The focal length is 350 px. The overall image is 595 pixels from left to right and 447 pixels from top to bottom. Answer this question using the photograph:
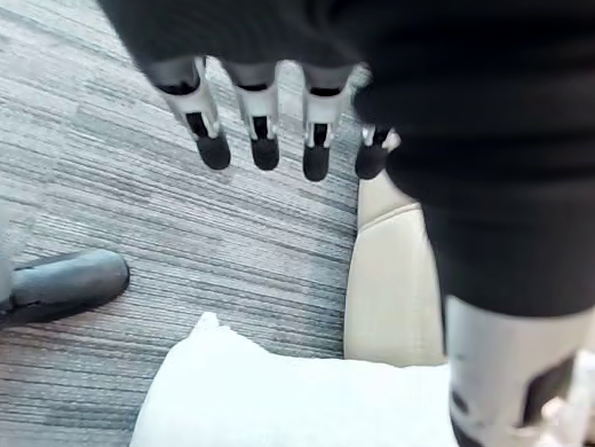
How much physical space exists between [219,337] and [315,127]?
0.948 ft

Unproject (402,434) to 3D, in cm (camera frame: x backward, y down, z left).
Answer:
(-15.5, 10.1, -5.0)

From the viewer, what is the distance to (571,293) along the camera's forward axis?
0.179 feet

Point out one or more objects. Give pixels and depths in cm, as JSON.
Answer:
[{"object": "white cushion", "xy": [314, 436], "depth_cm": 18.0}]

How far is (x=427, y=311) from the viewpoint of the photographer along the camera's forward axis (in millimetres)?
292

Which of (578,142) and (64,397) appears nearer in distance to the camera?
(578,142)

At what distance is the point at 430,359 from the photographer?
0.929ft

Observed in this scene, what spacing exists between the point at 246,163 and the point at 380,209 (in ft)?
0.692

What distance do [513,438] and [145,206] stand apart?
455mm

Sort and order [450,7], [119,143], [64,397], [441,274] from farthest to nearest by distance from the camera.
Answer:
[119,143]
[64,397]
[441,274]
[450,7]

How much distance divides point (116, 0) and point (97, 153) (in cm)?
44.0

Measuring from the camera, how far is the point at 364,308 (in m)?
0.403

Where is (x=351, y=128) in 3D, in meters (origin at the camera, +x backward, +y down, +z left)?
(-0.614, -0.163, -0.095)

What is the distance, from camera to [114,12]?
71mm

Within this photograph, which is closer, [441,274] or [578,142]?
[578,142]

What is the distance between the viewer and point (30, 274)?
36.6 cm

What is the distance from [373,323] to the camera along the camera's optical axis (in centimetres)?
37.3

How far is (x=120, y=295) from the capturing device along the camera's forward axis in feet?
1.353
